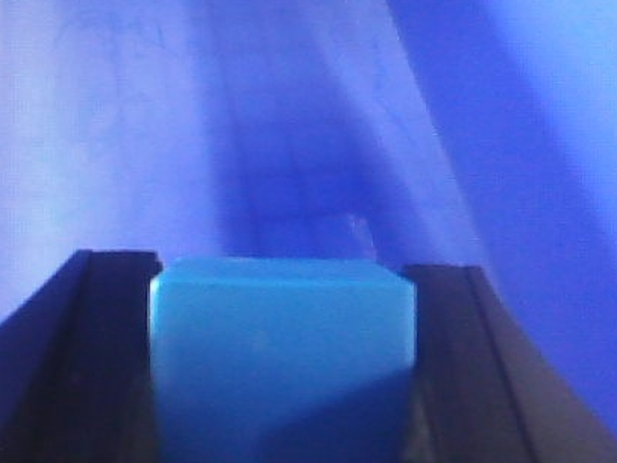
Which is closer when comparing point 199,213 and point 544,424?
point 544,424

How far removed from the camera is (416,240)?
397mm

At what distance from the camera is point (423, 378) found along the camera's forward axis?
0.287ft

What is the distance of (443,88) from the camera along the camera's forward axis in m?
0.42

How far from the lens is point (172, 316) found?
90mm

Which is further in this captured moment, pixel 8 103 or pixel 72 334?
pixel 8 103

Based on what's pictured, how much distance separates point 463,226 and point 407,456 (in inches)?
12.70

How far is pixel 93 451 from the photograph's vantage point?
2.95 inches

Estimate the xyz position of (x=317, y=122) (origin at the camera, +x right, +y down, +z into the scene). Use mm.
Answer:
(5, -62, 430)

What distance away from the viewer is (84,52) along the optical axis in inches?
16.83

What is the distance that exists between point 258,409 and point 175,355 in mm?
12

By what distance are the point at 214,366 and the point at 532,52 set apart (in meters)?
0.29

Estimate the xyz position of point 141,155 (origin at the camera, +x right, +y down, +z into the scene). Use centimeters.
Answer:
(-8.9, -4.0, 39.8)

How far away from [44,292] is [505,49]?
30.7cm

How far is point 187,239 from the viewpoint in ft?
1.23

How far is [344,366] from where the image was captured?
3.63 inches

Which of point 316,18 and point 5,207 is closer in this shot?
point 5,207
